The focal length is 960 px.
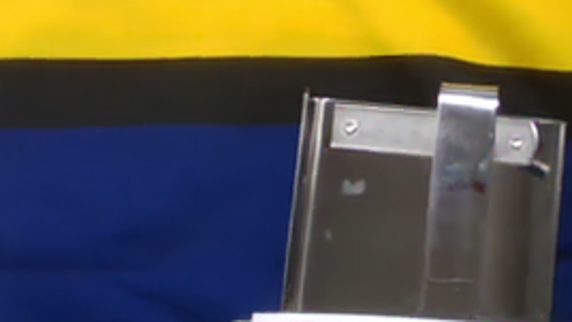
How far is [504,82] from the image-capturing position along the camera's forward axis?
1.227ft

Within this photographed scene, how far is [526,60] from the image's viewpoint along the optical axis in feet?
1.229

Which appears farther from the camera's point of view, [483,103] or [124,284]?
[124,284]

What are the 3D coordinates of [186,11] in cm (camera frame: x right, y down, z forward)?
(-3.7, -5.8, 38.9)

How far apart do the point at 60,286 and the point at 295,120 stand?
107 mm

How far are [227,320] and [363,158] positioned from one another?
0.263ft

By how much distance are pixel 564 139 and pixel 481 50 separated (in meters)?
0.049

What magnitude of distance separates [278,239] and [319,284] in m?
0.024

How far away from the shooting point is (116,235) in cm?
37.9

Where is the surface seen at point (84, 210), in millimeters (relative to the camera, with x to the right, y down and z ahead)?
(-75, 19, 381)

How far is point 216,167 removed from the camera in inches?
14.94

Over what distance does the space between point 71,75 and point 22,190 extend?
0.155ft

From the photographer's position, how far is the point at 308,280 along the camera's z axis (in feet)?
1.205

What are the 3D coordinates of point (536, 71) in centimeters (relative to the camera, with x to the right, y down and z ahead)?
(9.9, -3.6, 37.4)

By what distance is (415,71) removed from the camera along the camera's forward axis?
14.85 inches

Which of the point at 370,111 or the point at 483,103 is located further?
the point at 370,111

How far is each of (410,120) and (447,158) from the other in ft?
0.225

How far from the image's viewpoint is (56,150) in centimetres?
38.5

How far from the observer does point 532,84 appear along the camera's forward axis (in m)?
0.373

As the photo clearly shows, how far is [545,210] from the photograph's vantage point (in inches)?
14.19
